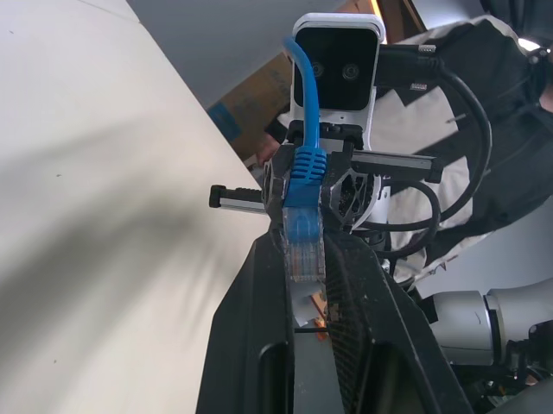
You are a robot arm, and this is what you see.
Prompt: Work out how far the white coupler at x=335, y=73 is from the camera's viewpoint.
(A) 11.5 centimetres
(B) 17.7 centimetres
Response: B

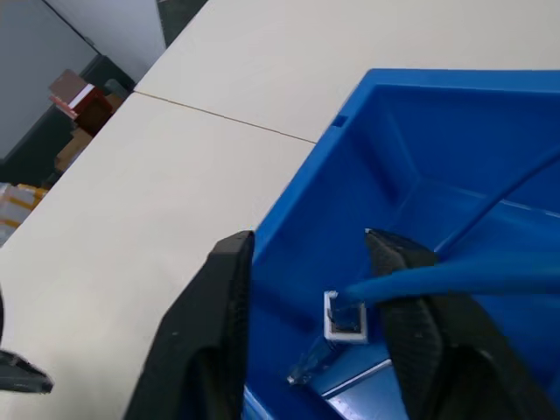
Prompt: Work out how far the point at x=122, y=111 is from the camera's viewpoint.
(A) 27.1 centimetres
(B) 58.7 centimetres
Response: B

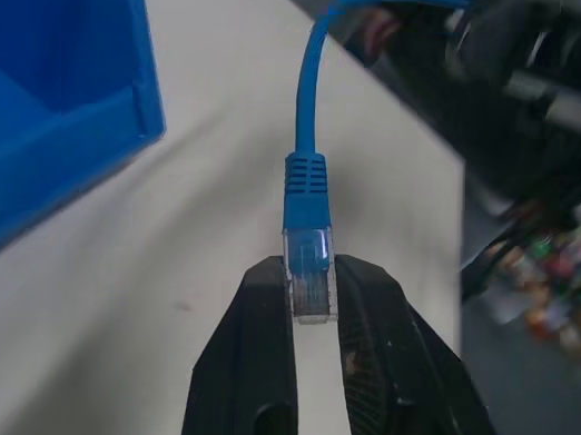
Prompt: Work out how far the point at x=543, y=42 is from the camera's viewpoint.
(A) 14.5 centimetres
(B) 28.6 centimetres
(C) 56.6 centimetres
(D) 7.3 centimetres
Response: A

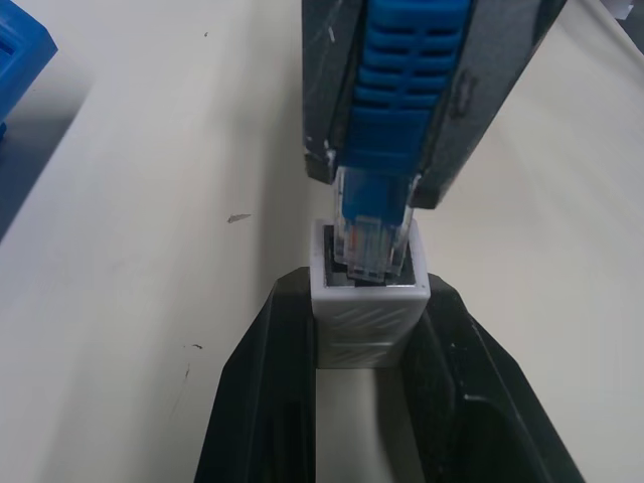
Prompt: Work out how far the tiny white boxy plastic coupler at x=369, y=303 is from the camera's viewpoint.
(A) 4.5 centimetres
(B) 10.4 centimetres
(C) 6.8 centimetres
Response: C

